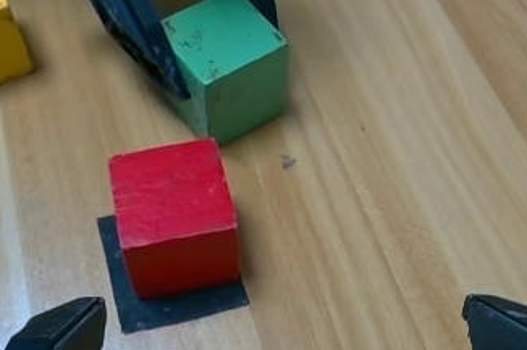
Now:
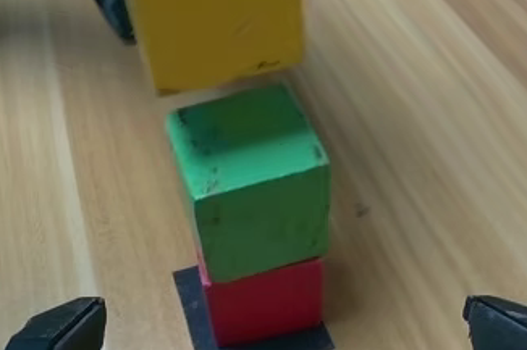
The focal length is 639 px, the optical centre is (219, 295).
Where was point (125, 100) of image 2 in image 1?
[54, 23]
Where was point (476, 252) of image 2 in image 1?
[392, 211]
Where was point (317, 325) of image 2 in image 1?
[234, 279]
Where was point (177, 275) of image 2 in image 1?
[100, 221]
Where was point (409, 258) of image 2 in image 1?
[328, 215]
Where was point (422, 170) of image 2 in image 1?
[351, 121]
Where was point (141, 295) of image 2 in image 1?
[64, 242]
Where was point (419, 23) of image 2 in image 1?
out of view
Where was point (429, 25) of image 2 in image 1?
out of view
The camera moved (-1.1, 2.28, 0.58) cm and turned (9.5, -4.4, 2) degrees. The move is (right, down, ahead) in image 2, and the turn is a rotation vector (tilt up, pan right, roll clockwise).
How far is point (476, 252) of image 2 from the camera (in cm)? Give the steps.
In image 1: (392, 211)
Lens distortion: small
Without the rotation = (392, 211) rotated by (-9.5, 4.4, -2) degrees = (443, 310)
Parallax in y = 310 − 252 = 58 px
Pixels from centre = 310 − 295 = 15 px
Depth = (focal length × move down − pixels from centre × move ahead) / parallax = (639 × 2.28 − 15 × 0.58) / 58 = (1456.92 − 8.7) / 58 = 1448.22 / 58 = 25.0 cm
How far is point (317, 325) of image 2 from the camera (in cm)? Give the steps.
In image 1: (234, 279)
Lens distortion: small
Without the rotation = (234, 279) rotated by (-9.5, 4.4, -2) degrees = (285, 384)
Parallax in y = 384 − 325 = 59 px
Pixels from centre = 384 − 295 = 89 px
Depth = (focal length × move down − pixels from centre × move ahead) / parallax = (639 × 2.28 − 89 × 0.58) / 59 = (1456.92 − 51.62) / 59 = 1405.3 / 59 = 23.8 cm
